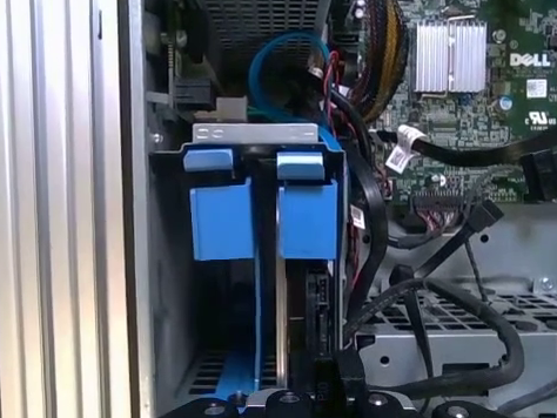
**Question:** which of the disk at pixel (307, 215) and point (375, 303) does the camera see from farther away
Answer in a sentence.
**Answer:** Point (375, 303) is farther.

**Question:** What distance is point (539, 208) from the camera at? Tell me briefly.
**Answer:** About 0.31 m from the camera.

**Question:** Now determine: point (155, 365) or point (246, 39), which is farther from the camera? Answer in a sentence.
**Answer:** Point (246, 39) is deeper.

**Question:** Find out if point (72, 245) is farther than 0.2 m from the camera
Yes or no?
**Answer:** yes

